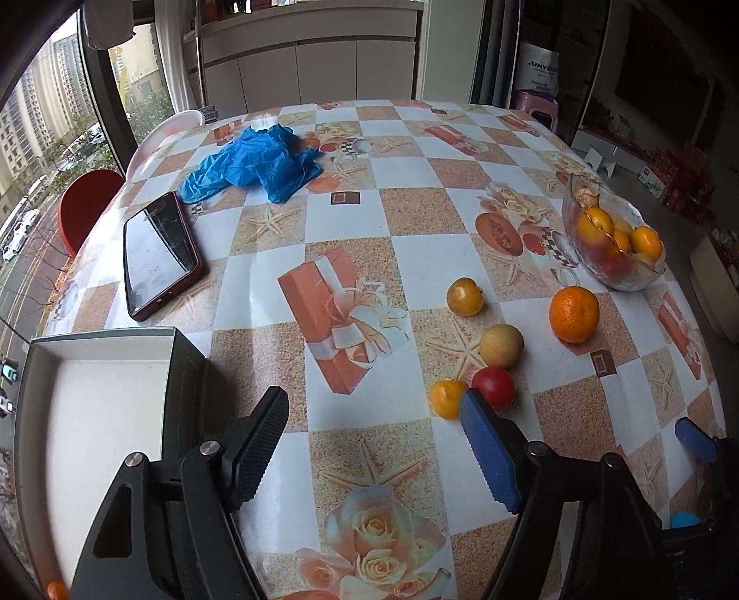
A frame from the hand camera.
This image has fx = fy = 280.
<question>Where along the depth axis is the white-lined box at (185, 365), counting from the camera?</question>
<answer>Roughly 12.8 cm.</answer>
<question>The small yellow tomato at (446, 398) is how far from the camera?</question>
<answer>It's about 13.2 cm away.</answer>
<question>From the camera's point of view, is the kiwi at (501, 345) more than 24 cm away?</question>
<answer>no</answer>
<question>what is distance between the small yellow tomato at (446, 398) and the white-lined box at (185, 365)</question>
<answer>13.7 cm or so.</answer>
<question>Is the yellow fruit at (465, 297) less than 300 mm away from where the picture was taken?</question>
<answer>yes</answer>
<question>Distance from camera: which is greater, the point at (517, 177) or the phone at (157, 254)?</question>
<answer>The point at (517, 177) is more distant.</answer>
